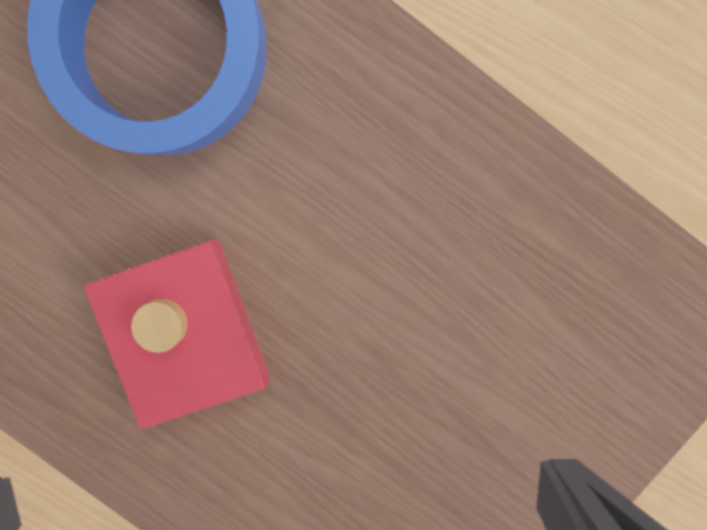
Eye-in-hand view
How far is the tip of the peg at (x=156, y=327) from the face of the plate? approximately 0.8 cm
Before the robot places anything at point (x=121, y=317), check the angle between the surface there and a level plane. approximately 0°
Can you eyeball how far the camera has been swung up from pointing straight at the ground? approximately 9°
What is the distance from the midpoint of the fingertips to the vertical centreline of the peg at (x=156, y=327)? approximately 8.2 cm
